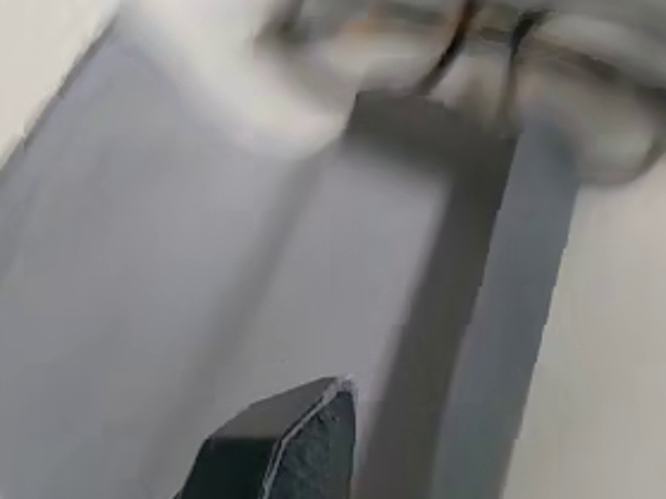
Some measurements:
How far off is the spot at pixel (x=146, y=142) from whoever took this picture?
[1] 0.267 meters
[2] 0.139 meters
1
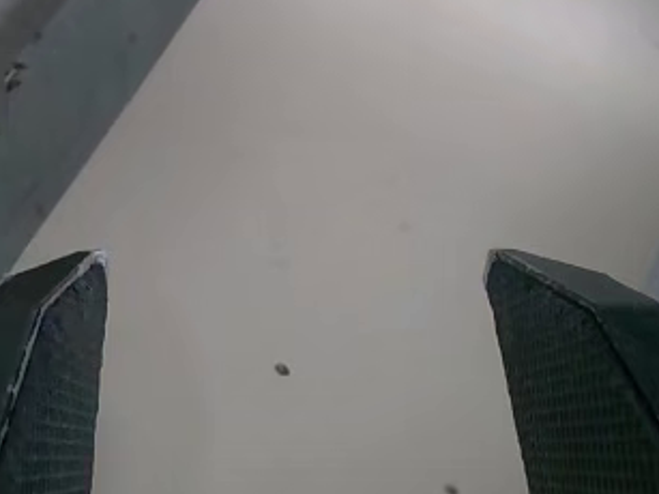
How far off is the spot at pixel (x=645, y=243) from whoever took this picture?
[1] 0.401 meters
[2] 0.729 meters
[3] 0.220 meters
3
